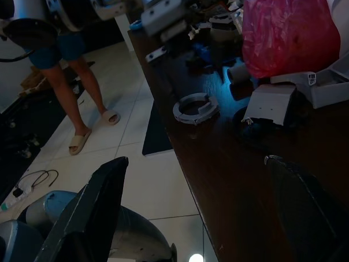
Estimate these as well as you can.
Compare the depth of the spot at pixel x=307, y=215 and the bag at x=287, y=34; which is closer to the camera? the spot at pixel x=307, y=215
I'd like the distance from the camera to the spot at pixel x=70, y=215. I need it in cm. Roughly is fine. 7 centimetres
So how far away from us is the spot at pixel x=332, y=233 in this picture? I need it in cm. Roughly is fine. 6 centimetres
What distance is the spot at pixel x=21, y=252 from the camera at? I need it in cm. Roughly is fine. 33 centimetres
